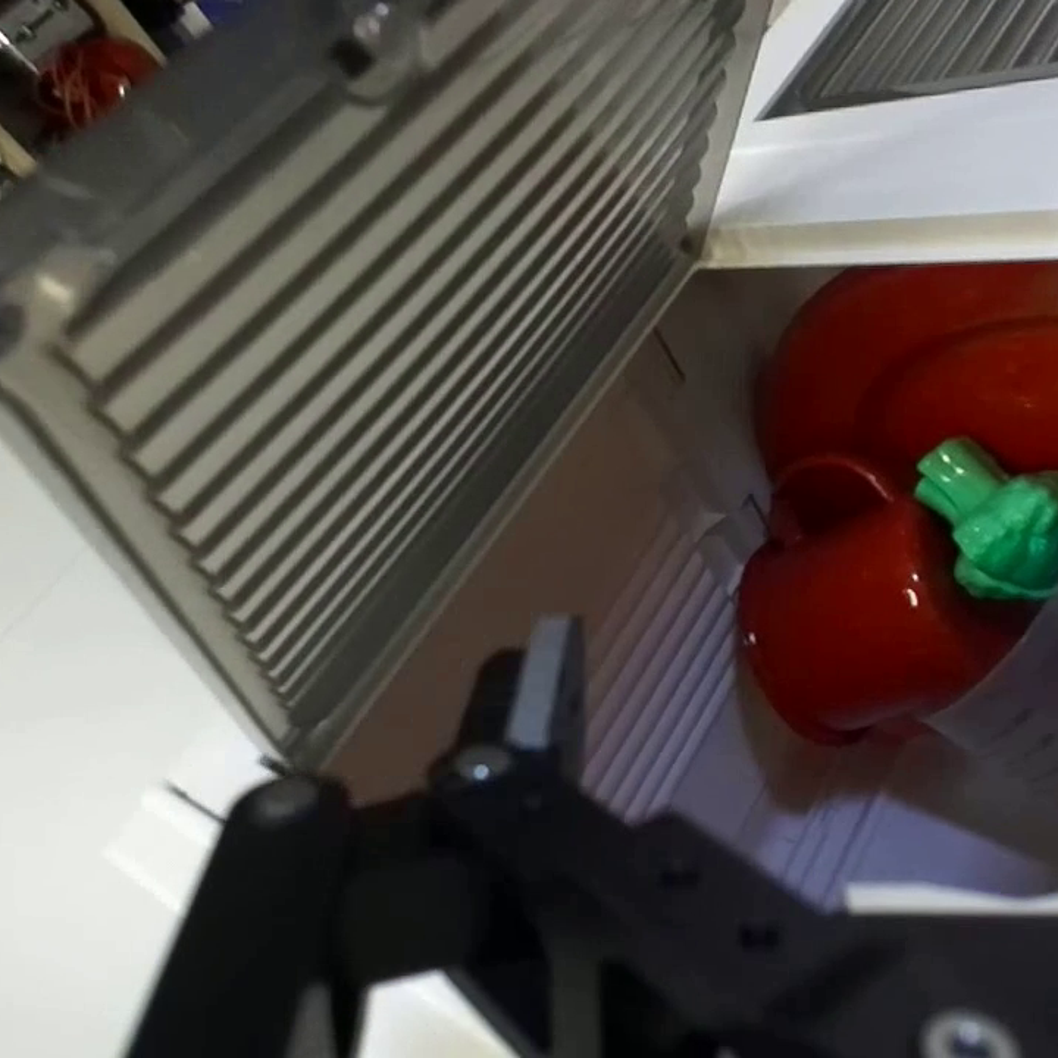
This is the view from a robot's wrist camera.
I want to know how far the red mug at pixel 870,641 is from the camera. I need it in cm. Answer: 39.9 cm
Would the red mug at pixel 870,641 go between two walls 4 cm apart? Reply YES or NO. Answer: NO
